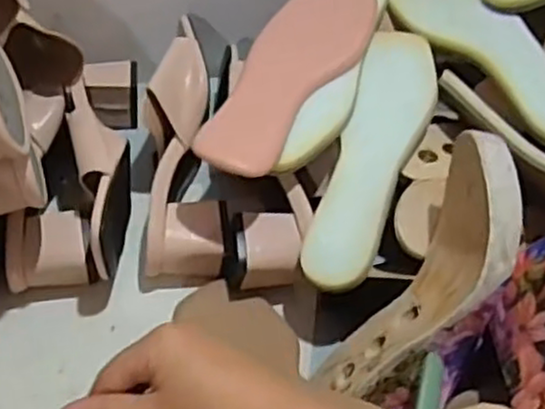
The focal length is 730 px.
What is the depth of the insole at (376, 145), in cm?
54.7
